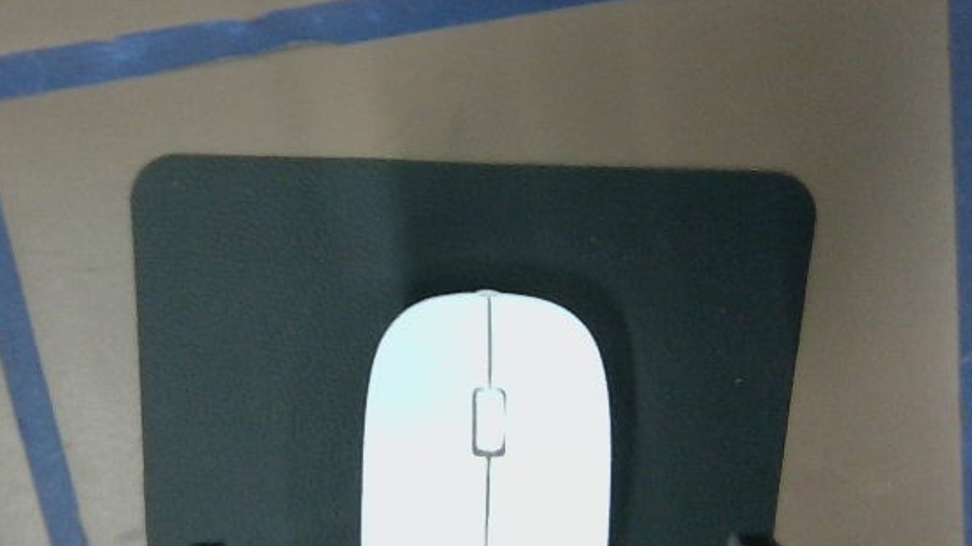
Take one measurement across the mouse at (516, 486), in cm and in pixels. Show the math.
True size ≈ 5.9 cm
Edge pixels: (362, 486), (609, 486)
Size in pixels = 609 - 362 = 247 px
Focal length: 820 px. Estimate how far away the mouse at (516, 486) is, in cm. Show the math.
Distance from the camera = focal length × true size / size in pixels = 820 × 5.9 / 247 = 19.6 cm
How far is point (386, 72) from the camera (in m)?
0.192
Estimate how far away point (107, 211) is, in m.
0.199
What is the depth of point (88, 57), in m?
0.191
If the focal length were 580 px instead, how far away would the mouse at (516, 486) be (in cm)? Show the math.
Distance from the camera = focal length × true size / size in pixels = 580 × 5.9 / 247 = 13.9 cm
